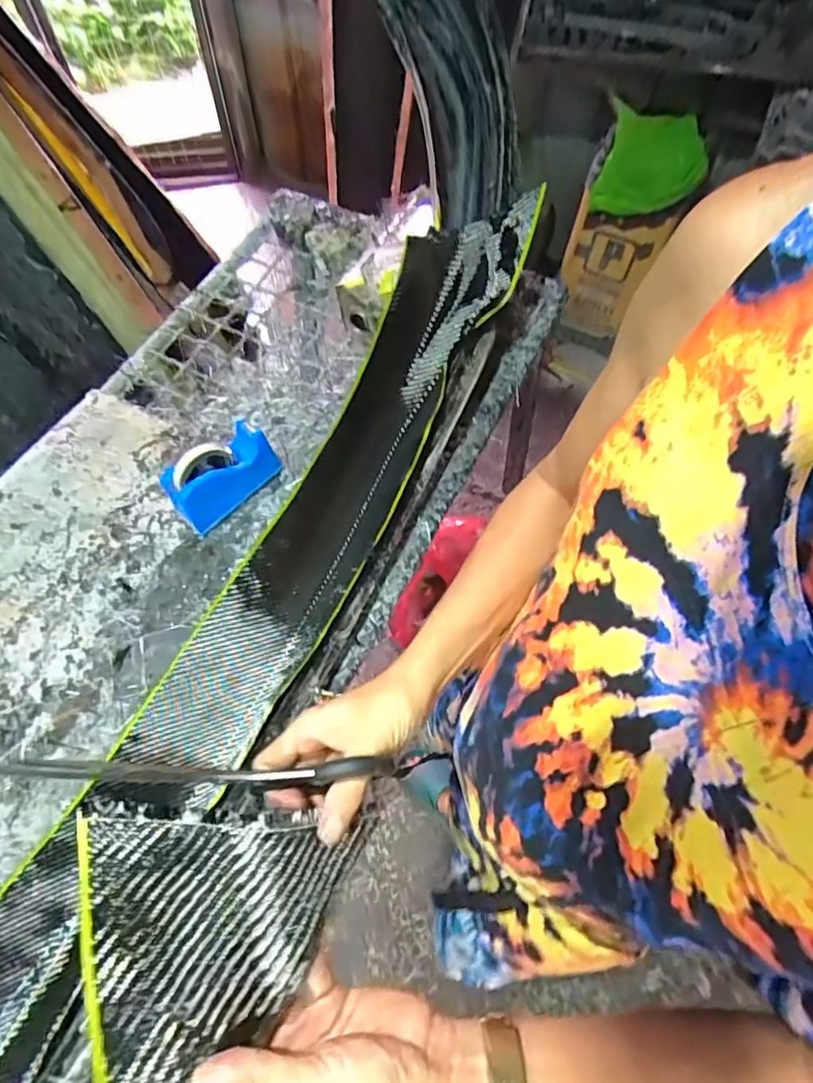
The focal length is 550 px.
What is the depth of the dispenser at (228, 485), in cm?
78.6
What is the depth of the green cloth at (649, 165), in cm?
150.8
